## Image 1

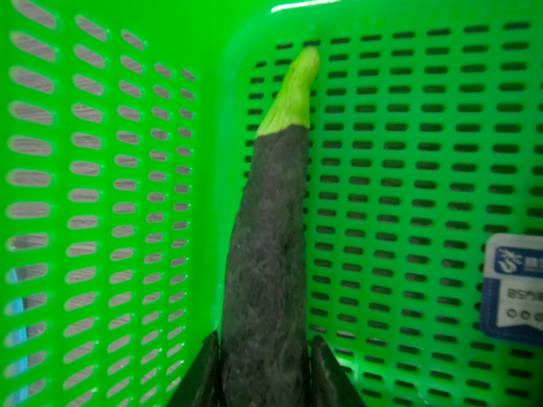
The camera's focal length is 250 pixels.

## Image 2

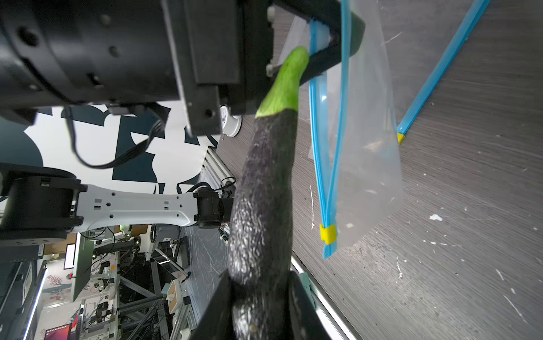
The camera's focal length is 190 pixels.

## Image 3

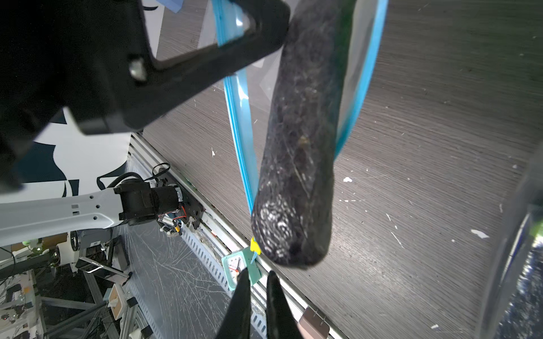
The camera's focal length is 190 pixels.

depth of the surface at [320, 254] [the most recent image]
about 2.7 inches
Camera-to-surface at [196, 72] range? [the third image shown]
about 3.1 inches
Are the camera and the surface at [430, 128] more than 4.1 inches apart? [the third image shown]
yes
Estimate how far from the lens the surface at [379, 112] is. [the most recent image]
about 9.5 inches
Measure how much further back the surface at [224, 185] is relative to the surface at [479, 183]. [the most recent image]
about 8.7 inches
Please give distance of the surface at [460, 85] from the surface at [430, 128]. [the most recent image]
about 1.8 inches
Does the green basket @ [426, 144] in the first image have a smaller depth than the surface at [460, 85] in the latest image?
yes
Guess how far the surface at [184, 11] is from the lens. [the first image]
about 3.9 inches
